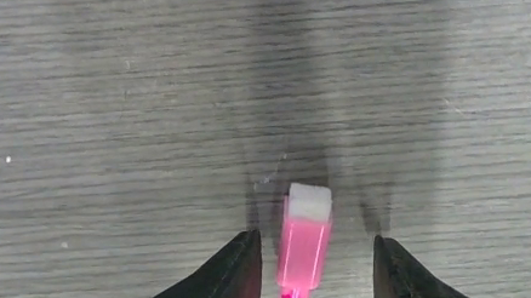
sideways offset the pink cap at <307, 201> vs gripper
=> 0.002 meters left.
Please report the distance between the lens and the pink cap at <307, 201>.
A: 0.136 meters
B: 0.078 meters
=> A
